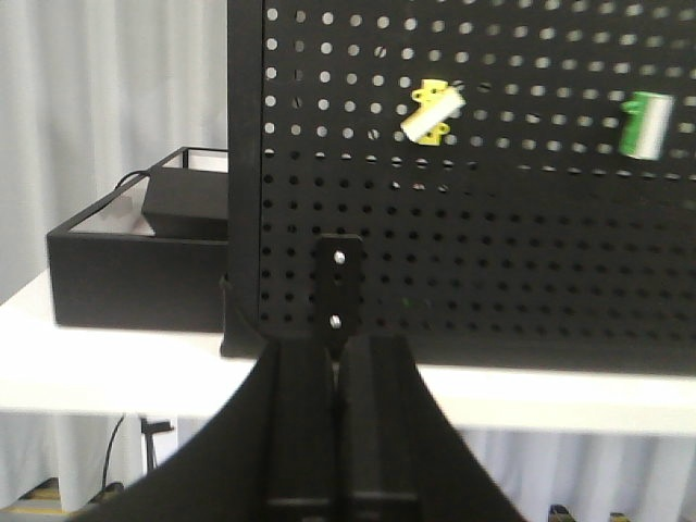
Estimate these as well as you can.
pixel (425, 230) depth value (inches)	13.7
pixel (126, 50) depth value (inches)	39.4
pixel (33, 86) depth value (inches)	38.6
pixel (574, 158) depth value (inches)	13.2
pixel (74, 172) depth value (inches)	42.0
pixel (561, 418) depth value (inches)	14.3
